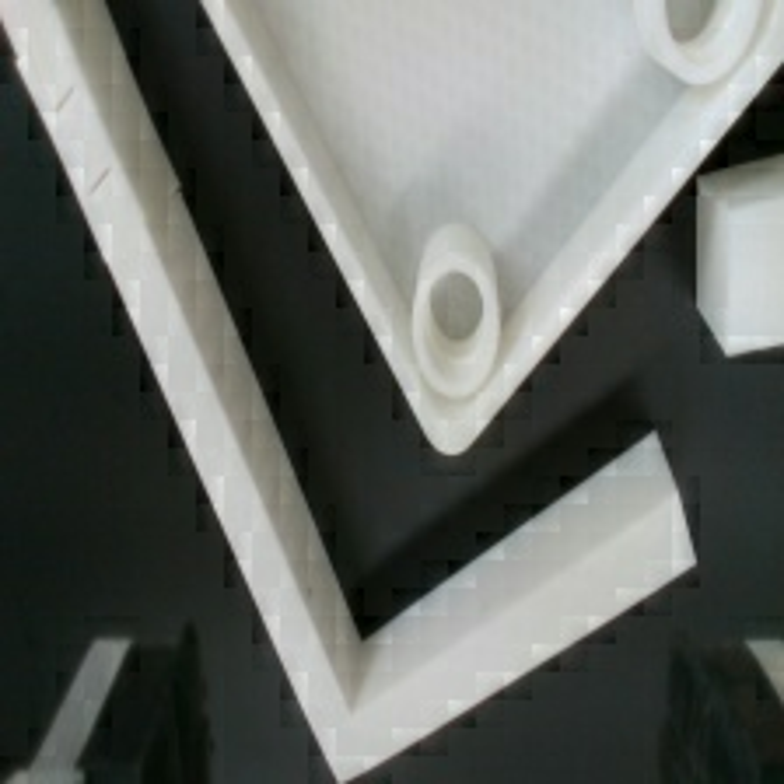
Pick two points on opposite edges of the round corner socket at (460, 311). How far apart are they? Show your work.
True size ~ 3.2 cm
Edges: (414, 311), (498, 311)
Size in the image = 498 - 414 = 84 px
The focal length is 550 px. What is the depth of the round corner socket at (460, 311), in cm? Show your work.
Distance from the camera = focal length * true size / size in the image = 550 * 3.2 / 84 = 21.0 cm
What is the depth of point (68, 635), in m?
0.31
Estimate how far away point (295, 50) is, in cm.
22.0
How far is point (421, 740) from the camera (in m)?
0.30
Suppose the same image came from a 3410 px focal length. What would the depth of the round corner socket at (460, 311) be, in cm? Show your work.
Distance from the camera = focal length * true size / size in the image = 3410 * 3.2 / 84 = 129.9 cm
